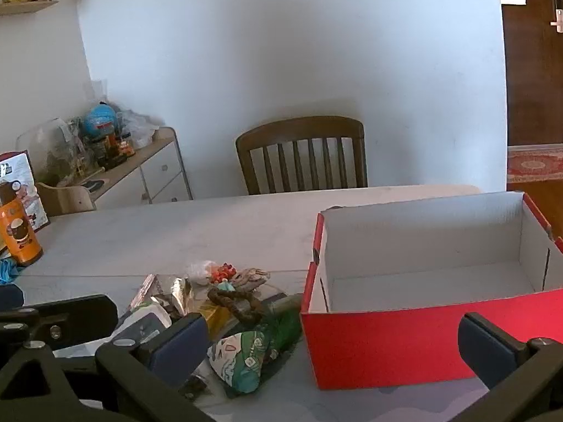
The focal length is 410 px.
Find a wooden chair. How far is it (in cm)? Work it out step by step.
Location: (302, 155)
Edges: (238, 158), (364, 149)
Size in the image = √((364 − 238)² + (158 − 149)²) = 126 px
Real size ≈ 43.8 cm
Depth = focal length × real size / size in the image = 410 × 43.8 / 126 = 142.5 cm
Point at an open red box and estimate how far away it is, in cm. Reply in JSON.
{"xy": [442, 336], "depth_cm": 36.4}
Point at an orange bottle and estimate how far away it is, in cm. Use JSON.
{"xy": [16, 226], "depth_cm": 70.7}
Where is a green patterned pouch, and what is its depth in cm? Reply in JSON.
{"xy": [245, 361], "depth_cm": 40.4}
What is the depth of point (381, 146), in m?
1.50
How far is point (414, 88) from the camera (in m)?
1.40
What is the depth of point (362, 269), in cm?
57.5
